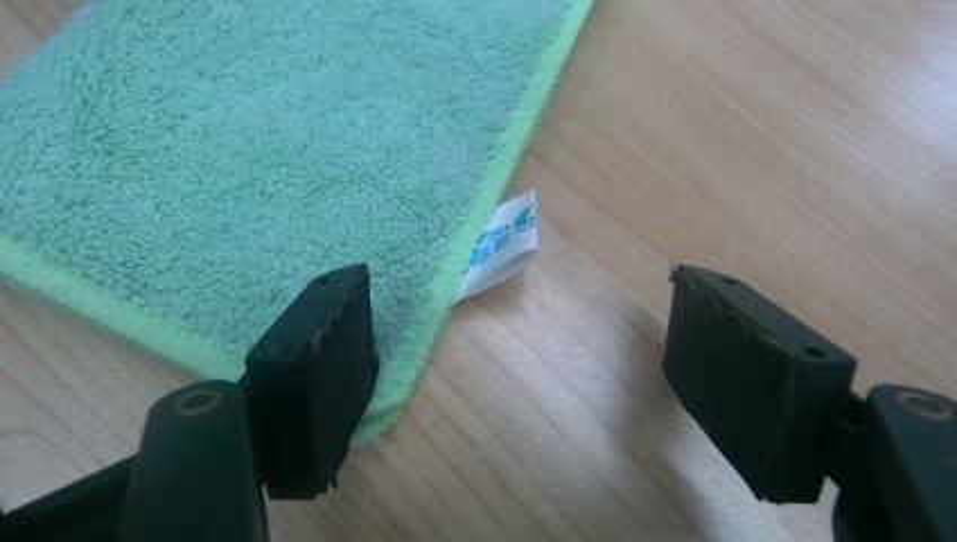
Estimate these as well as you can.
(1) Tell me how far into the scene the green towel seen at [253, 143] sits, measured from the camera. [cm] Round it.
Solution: I'd say 13 centimeters.
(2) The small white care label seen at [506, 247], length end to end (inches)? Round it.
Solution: That's around 1 inch.
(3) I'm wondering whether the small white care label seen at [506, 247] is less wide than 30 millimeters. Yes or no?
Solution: yes
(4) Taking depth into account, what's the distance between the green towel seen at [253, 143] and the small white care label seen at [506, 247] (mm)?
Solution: My estimate is 73 millimeters.
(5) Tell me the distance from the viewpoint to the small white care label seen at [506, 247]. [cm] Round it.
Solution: Estimated at 12 centimeters.
